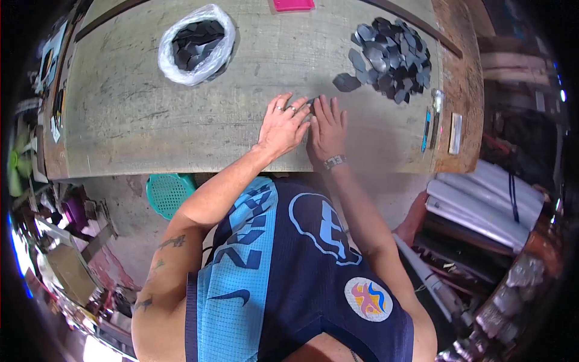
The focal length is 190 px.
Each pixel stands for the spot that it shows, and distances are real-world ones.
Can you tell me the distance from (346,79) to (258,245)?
0.442 meters

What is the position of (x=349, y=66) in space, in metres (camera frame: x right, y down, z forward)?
(0.151, -0.299, 0.415)

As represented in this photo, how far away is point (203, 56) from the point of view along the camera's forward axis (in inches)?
12.33

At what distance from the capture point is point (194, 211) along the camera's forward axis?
0.301 m

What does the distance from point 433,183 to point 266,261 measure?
2.079 m

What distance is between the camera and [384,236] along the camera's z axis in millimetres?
324

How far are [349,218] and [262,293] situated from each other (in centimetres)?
30.0

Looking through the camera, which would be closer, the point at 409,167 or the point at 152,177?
the point at 409,167

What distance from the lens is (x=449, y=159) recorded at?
24.24 inches

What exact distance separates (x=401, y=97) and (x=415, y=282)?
132.7cm

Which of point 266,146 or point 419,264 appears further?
point 419,264

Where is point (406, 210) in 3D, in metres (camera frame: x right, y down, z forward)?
(1.193, 0.333, 1.677)

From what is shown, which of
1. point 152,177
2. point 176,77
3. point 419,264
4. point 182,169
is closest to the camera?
point 176,77

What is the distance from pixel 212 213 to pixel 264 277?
0.623 feet

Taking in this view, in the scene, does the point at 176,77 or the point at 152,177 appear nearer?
the point at 176,77

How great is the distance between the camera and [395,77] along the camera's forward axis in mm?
421

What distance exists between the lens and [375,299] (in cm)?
17.7

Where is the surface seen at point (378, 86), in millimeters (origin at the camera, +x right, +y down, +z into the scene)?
(242, -260, 439)

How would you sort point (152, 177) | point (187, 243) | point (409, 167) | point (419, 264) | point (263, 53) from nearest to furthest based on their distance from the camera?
1. point (187, 243)
2. point (263, 53)
3. point (409, 167)
4. point (152, 177)
5. point (419, 264)

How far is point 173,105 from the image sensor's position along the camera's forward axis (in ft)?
1.194

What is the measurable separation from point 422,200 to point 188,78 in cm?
221.9

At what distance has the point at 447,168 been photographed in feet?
2.071

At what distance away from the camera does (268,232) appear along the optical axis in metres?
0.246
